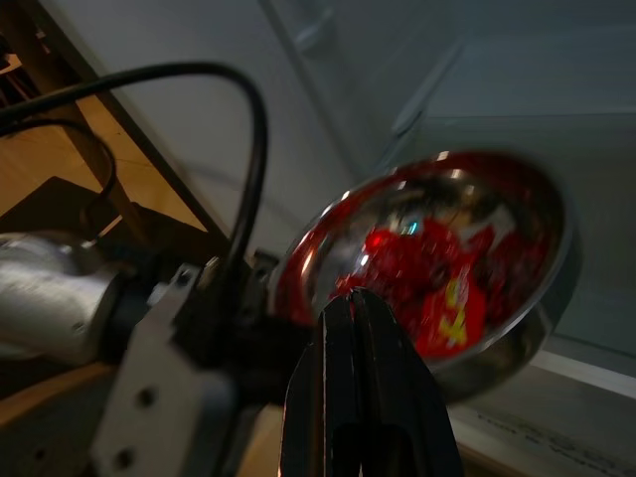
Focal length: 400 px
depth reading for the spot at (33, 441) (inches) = 11.1
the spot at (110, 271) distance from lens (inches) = 7.4
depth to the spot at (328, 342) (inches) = 3.2
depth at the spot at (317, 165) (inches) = 14.8
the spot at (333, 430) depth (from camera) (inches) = 2.5
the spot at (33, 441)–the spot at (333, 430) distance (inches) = 12.5
